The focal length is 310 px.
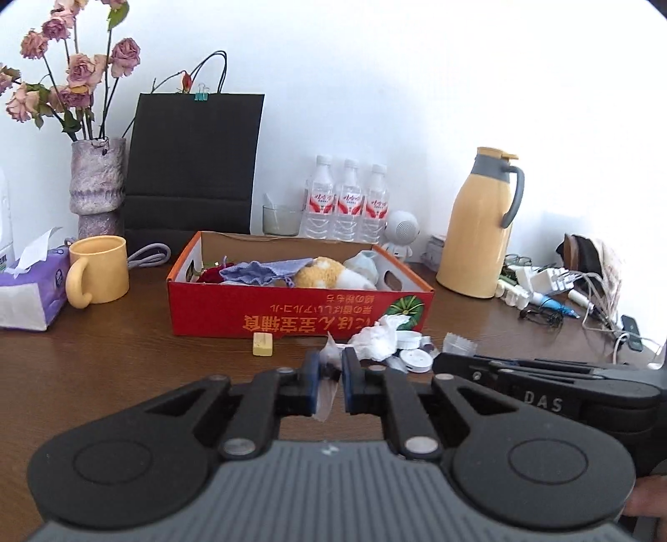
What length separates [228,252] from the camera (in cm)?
53.5

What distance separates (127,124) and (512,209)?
32.24 inches

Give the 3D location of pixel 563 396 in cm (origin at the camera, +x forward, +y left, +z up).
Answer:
(9.7, -9.7, -4.9)

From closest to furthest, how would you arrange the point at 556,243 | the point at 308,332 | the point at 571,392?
the point at 571,392, the point at 308,332, the point at 556,243

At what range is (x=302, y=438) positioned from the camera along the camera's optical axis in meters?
0.233

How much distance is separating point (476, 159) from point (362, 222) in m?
0.292

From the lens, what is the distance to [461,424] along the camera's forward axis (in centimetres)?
6.7

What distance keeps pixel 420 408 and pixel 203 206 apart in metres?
0.547

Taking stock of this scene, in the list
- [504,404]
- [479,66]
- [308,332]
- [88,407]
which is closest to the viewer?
[504,404]

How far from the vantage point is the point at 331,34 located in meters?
0.545

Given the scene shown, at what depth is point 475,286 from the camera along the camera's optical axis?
0.599m

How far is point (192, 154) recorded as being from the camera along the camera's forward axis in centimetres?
49.1

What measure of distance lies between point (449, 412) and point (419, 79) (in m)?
0.783

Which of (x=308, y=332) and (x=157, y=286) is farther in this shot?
(x=157, y=286)

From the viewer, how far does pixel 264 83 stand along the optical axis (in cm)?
56.3

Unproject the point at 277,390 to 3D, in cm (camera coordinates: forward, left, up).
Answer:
(8.9, 1.6, -3.4)

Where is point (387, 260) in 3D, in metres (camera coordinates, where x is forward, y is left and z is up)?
(0.537, -0.097, 0.032)

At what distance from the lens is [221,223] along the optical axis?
0.547 m

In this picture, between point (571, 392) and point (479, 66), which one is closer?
point (571, 392)

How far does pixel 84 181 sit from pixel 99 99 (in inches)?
8.89

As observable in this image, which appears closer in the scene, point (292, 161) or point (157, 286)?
point (157, 286)

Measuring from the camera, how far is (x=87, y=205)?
17.76 inches

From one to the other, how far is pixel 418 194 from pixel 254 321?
55.9 cm
